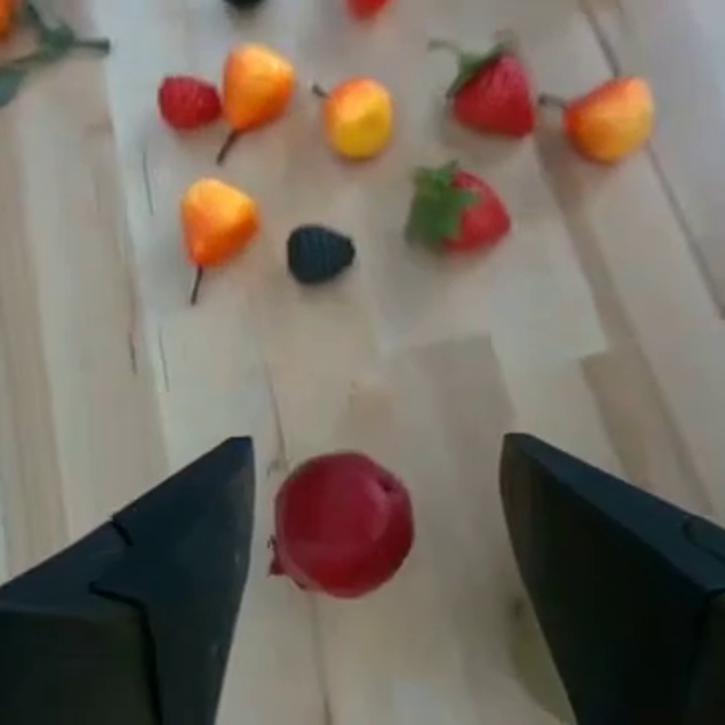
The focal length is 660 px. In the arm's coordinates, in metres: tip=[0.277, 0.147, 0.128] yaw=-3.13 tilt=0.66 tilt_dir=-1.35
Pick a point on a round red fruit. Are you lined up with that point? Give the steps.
Round red fruit: pixel (343, 526)
Spot straight below the gripper: (421, 511)
Error right in the picture ≈ -0.023 m
Error up in the picture ≈ -0.007 m
Picture right, in the arm's axes = (cos(yaw), sin(yaw)) = (cos(-3.13), sin(-3.13)) = (-1.000, -0.012)
Picture up, in the arm's axes = (-sin(yaw), cos(yaw)) = (0.012, -1.000)
Move = error right × picture right + error up × picture up = -0.023 × (-1.000, -0.012) + (-0.007) × (0.012, -1.000) = (0.023, 0.007) m
Goal = tip + move = (0.277, 0.147) + (0.023, 0.007) = (0.300, 0.154) m
Distance to move = √(0.023² + 0.007²) = 0.024 m
Lined up (within 0.02 m)? 0.024 ≥ 0.02, so no
